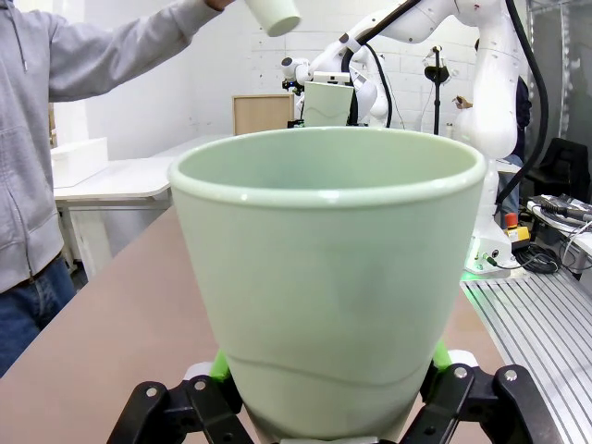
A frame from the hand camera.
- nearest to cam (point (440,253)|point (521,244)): point (440,253)
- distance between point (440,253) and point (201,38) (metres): 3.872
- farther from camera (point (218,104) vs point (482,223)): point (218,104)
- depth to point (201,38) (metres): 3.159
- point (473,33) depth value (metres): 2.873
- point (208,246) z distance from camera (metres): 0.066
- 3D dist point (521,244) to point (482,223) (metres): 0.234
